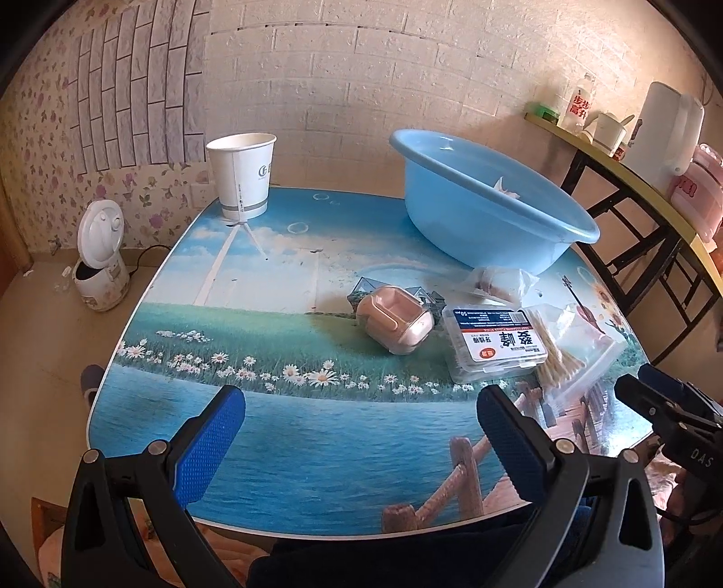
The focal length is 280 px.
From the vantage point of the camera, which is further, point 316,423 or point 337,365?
point 337,365

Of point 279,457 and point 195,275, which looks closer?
point 279,457

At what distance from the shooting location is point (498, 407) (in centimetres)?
8.5

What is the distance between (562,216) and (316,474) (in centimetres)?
38.1

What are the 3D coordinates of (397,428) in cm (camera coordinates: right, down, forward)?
(2.1, 6.9, 14.8)

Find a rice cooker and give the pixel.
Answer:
(100, 263)

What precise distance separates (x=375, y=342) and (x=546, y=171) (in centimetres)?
87.5

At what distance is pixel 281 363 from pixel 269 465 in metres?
0.064

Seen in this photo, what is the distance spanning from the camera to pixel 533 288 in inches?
10.66

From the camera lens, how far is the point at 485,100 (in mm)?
531

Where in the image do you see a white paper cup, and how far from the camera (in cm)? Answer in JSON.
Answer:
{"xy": [242, 174], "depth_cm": 23.1}

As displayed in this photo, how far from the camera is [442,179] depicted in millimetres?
207

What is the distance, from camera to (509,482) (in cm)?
12.7

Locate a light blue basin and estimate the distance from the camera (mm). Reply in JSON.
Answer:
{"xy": [479, 217], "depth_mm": 208}

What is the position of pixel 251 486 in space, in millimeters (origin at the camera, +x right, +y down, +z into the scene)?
(-56, 91, 112)

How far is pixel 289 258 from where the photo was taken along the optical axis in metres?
0.236

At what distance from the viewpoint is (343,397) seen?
15.7cm

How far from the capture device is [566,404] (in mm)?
170

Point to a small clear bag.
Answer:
[497,283]

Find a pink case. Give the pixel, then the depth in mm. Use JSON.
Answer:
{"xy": [394, 324], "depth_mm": 167}

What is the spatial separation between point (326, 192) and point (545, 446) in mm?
350

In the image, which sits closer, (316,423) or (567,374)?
(316,423)
